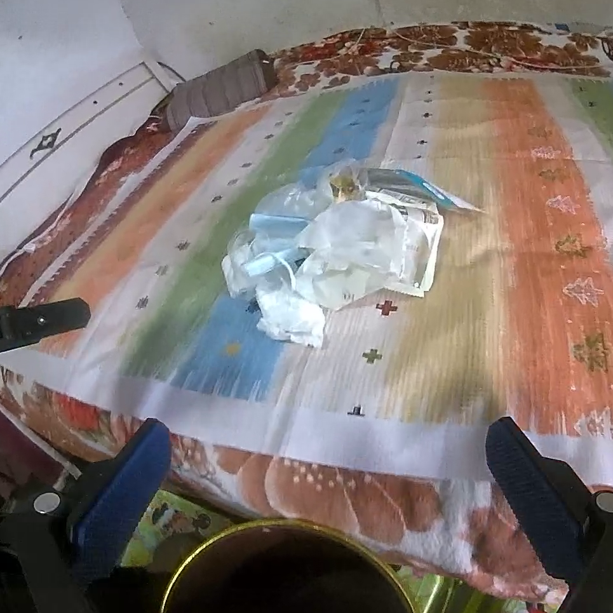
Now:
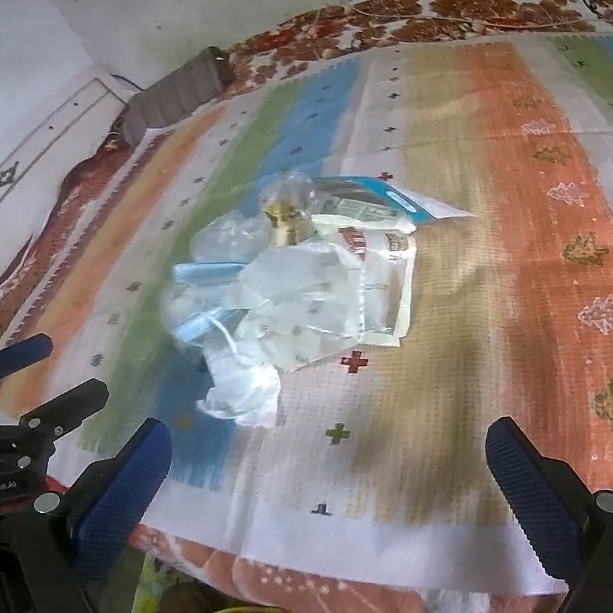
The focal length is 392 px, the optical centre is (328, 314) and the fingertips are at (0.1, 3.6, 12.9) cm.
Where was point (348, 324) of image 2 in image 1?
[392, 265]
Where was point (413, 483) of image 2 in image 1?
[431, 392]
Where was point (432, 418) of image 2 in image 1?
[448, 346]
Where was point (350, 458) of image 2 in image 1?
[382, 374]
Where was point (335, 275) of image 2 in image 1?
[385, 230]
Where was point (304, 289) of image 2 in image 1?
[360, 238]
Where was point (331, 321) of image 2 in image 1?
[379, 261]
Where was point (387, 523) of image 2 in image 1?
[410, 423]
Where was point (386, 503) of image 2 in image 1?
[409, 407]
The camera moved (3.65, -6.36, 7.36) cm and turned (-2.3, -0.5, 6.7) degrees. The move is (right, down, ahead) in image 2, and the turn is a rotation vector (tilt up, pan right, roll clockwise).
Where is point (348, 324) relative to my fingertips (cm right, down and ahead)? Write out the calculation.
Same point in image 1: (392, 265)
Lens distortion: small
With the camera's turn undone = (392, 265) rotated by (2.3, 0.5, -6.7) degrees = (389, 241)
Disparity in y = 241 − 324 = -83 px
Pixels from centre = 241 − 314 = -73 px
Depth = (focal length × move down − pixels from centre × move ahead) / disparity = (392 × (-6.36) − (-73) × 7.36) / (-83) = (-2493.12 − (-537.28)) / (-83) = -1955.84 / (-83) = 23.6 cm
Right of the camera = (x − centre x) × depth / focal length = (348 − 328) × 23.6 / 392 = 1.2 cm
Down from the camera = (y − centre y) × depth / focal length = (324 − 314) × 23.6 / 392 = 0.6 cm
Offset = (right, down, depth) − fingertips = (1.2, 0.6, 23.6) − (0.1, 3.6, 12.9) = (1.1, -3.0, 10.7) cm
Is that point where the fingertips would close? no
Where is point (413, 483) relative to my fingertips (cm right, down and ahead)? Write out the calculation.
Same point in image 1: (431, 392)
Lens distortion: too large to triangulate
Depth ≈ 21.7 cm
Right of the camera ≈ 5.1 cm
Down from the camera ≈ 10.2 cm
Offset = (right, down, depth) − fingertips = (5.1, 10.2, 21.7) − (0.1, 3.6, 12.9) = (5.0, 6.6, 8.8) cm
Is that point where the fingertips would close? no
